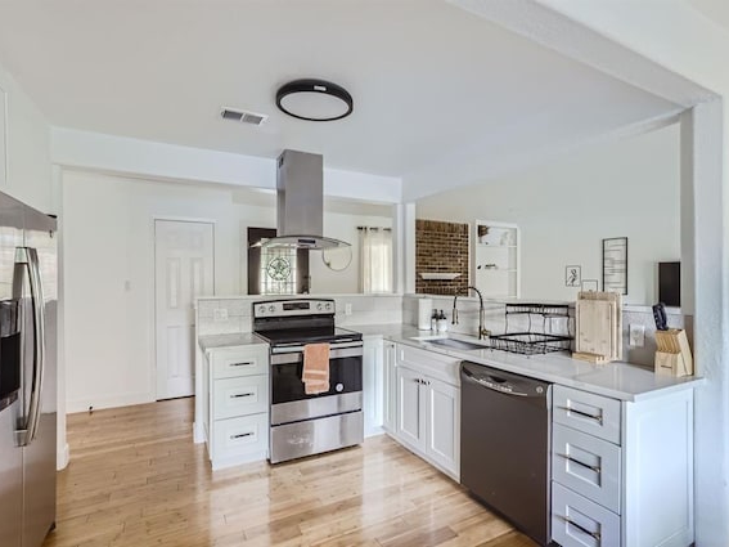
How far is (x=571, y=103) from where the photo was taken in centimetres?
229

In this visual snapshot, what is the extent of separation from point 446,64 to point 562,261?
4434 mm

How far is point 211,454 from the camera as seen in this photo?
275 centimetres

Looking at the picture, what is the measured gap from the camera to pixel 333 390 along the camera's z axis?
9.93ft

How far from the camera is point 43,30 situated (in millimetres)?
1638

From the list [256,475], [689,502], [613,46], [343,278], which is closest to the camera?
[613,46]

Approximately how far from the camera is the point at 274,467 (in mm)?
2803

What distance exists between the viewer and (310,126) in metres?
2.69

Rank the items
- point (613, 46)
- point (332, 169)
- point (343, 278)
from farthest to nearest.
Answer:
point (343, 278) → point (332, 169) → point (613, 46)

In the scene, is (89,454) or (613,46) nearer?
(613,46)

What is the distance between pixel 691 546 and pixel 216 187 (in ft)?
12.3

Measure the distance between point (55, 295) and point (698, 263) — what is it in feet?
10.6

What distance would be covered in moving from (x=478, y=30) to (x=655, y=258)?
4428mm

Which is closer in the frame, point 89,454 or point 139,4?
point 139,4

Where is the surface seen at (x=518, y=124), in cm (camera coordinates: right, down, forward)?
(105, -101, 269)

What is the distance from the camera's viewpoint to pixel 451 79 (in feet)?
6.69

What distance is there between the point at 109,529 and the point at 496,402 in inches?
85.8

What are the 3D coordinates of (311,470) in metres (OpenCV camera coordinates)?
(-0.37, 1.38, 2.77)

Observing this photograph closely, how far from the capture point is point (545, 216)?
568 cm

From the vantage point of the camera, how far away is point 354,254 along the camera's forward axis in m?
6.36

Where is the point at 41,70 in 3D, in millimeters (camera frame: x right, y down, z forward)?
(-1605, -1010, 1959)

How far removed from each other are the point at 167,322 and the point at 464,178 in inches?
137

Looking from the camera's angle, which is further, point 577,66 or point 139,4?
point 577,66
